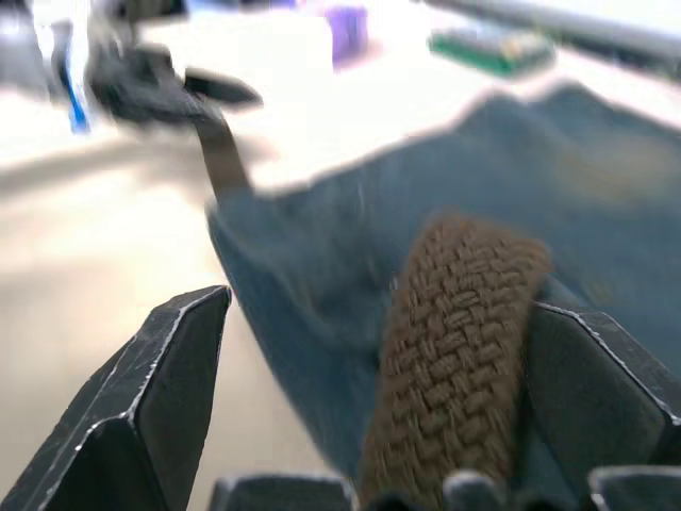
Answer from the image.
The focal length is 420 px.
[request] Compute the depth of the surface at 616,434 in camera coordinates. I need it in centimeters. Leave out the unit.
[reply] 6.6
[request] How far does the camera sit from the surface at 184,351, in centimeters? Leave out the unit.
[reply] 7.2
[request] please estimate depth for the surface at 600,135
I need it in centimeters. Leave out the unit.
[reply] 40.2
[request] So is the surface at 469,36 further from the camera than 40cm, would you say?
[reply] yes
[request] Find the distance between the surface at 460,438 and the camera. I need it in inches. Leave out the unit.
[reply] 3.1
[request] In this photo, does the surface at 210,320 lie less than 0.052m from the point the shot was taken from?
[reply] no
